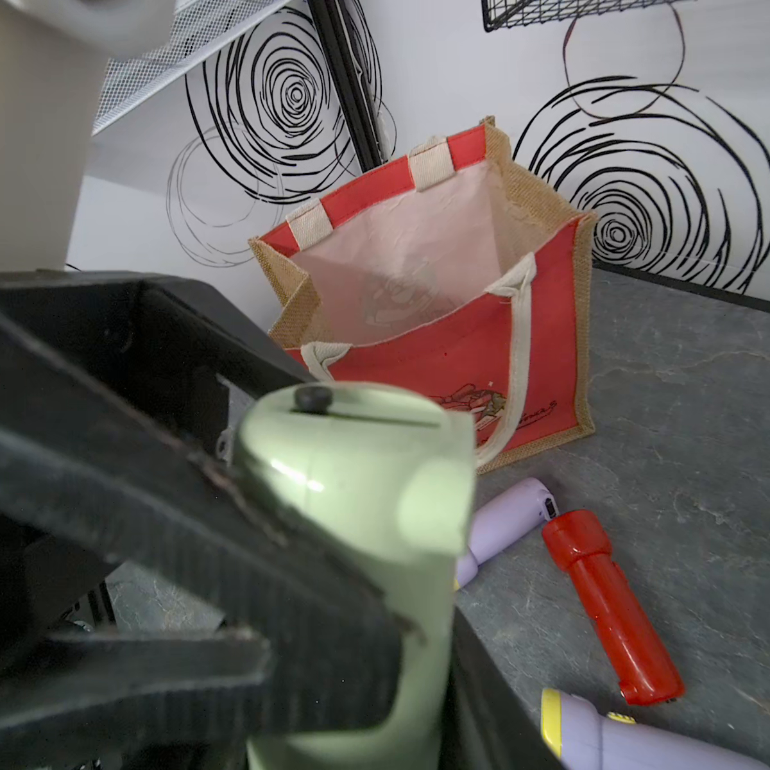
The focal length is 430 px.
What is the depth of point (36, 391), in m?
0.050
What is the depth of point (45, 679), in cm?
5.9
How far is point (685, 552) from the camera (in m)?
0.341
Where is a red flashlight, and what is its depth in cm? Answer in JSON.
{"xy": [579, 543], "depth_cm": 33.5}
